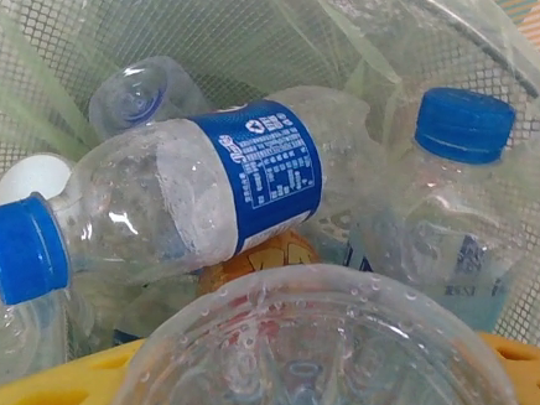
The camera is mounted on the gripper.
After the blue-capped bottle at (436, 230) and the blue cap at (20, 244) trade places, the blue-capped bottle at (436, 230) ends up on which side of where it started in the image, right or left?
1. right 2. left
2
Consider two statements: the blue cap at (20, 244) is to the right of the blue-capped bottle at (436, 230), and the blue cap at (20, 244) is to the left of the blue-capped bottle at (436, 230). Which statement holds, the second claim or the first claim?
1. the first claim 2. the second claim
2
